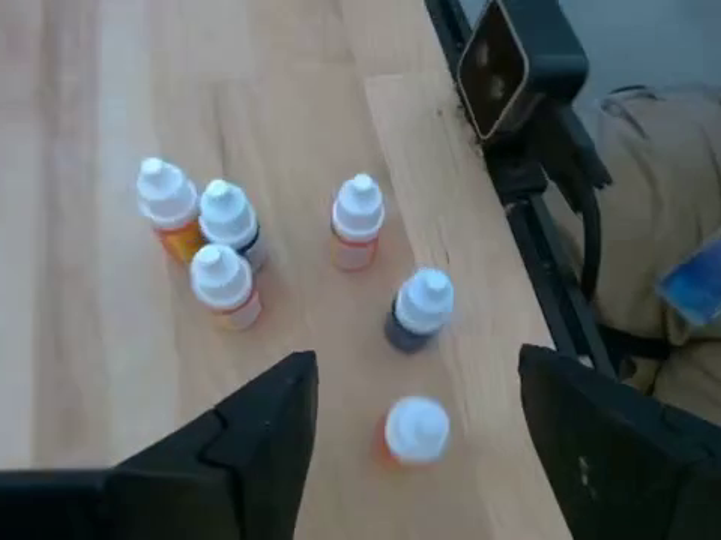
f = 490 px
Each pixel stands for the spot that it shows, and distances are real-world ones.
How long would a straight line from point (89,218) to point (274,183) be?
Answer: Roughly 0.073 metres in a straight line.
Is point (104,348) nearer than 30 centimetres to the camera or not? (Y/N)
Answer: Y
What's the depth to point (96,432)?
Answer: I'd estimate 0.162 metres.
